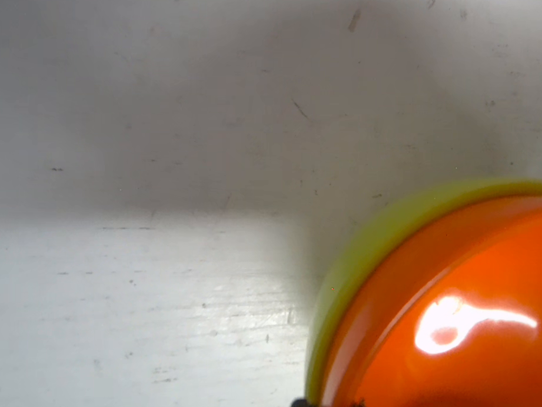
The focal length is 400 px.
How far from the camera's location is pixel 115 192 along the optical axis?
0.142 m

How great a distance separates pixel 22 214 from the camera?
0.142 metres

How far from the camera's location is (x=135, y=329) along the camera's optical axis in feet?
0.509

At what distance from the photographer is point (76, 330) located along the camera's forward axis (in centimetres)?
15.3

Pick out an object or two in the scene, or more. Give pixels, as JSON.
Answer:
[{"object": "lime-green bowl", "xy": [368, 232]}]

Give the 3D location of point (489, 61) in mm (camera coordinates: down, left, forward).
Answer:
(-51, -84, 139)

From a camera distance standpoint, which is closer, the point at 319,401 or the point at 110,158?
the point at 319,401

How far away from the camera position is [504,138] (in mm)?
147

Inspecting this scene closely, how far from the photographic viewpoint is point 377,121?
0.142 m

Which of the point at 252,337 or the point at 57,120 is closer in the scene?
the point at 57,120

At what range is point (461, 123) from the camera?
0.144 m

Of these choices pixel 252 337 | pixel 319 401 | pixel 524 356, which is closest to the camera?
pixel 319 401

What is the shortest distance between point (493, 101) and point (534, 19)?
3.2cm

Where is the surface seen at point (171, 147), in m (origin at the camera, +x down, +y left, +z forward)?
(-0.018, 0.032, 0.140)

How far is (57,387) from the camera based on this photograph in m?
0.158

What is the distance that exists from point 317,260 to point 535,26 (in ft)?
0.393

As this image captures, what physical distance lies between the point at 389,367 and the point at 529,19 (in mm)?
132
